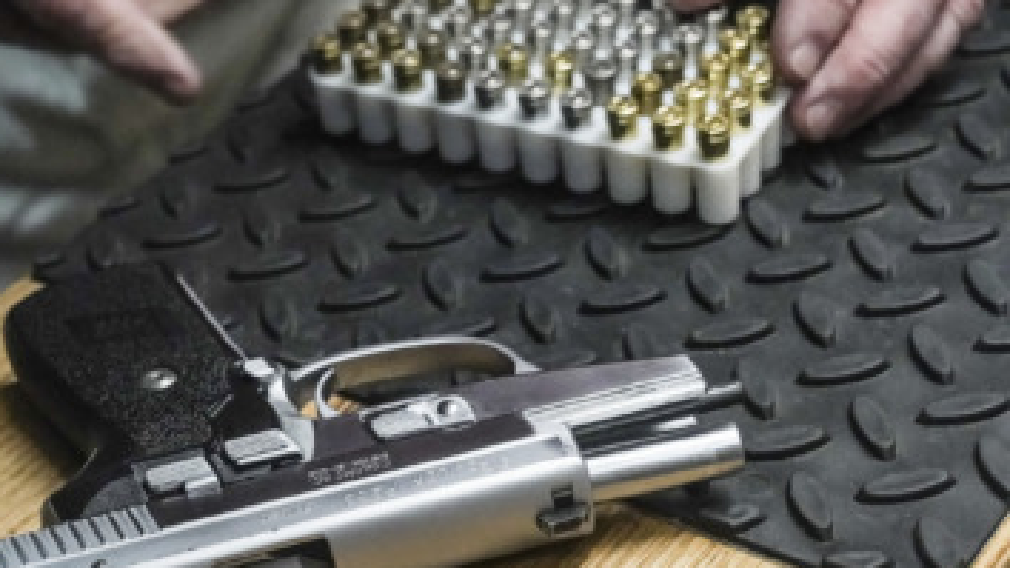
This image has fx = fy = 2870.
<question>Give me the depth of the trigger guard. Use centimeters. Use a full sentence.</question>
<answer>The trigger guard appears at a camera distance of 68.3 cm.</answer>
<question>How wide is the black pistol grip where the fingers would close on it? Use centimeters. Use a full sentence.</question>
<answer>From the image, the width of the black pistol grip is estimated at 5.0 cm.</answer>
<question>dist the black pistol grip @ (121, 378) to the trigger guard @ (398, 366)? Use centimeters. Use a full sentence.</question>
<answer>Taking depth into account, the black pistol grip @ (121, 378) and the trigger guard @ (398, 366) are 6.6 cm apart.</answer>
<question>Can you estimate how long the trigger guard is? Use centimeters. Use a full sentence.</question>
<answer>The physical length of the trigger guard comes to roughly 5.8 cm.</answer>
